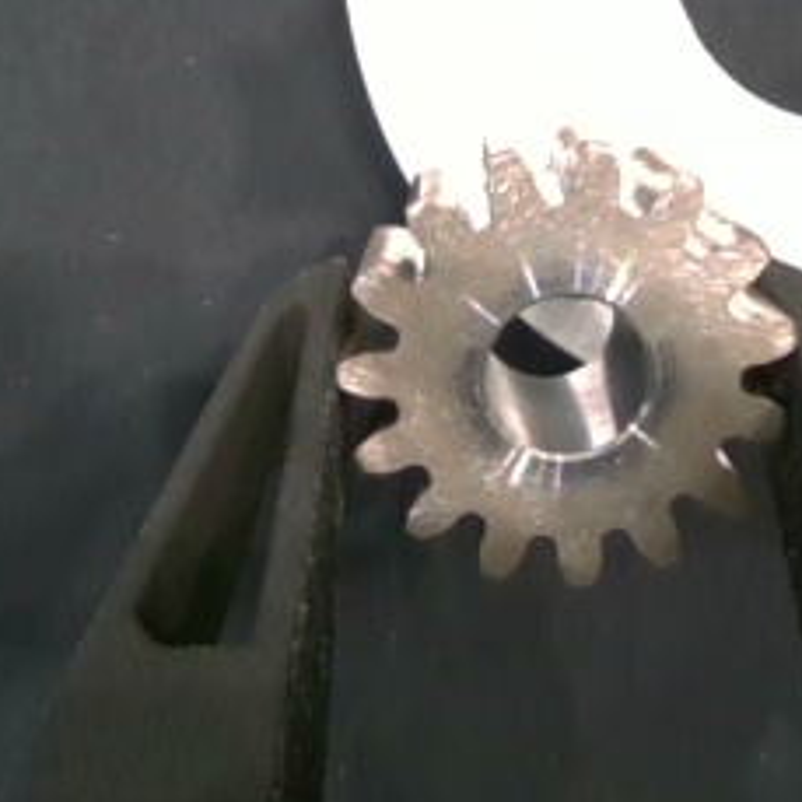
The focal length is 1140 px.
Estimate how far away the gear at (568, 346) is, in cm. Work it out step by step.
True span ≈ 3.7 cm
Edge pixels: (538, 537), (600, 146)
Apparent span = √((600 − 538)² + (537 − 146)²) = 396 px
Distance = focal length × true span / apparent span = 1140 × 3.7 / 396 = 10.7 cm
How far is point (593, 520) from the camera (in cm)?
10.7
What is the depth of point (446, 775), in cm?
18.3
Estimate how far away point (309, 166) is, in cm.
16.4
